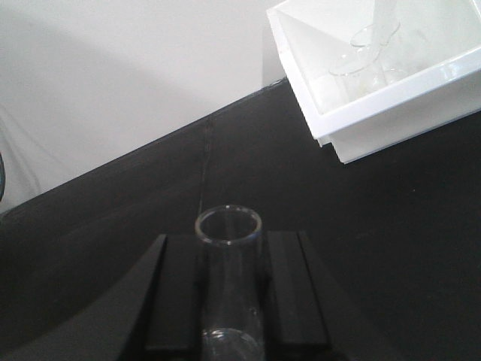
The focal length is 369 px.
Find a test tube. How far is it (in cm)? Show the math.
Pixel: (229, 289)
Edge pixels: (204, 283), (259, 282)
Size in pixels = √((259 − 204)² + (283 − 282)²) = 55 px
Real size ≈ 1.4 cm
Distance = focal length × real size ÷ size in pixels = 369 × 1.4 ÷ 55 = 9.4 cm
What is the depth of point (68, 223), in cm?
57.1
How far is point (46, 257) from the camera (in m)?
0.520
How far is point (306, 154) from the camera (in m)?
0.400
